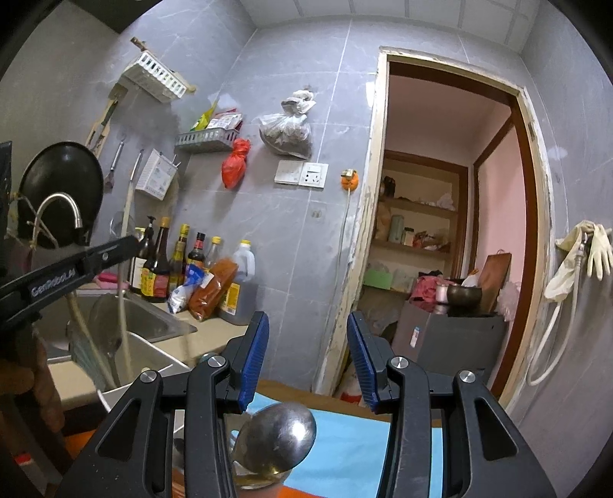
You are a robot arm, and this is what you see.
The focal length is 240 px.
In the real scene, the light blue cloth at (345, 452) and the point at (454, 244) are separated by 1962 mm, point to point.
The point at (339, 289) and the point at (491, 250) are 1256 mm apart.
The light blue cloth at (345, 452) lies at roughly 204 mm from the camera.
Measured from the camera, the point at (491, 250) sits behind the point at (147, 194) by 509 mm.
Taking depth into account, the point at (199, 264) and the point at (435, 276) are 1730 mm apart.
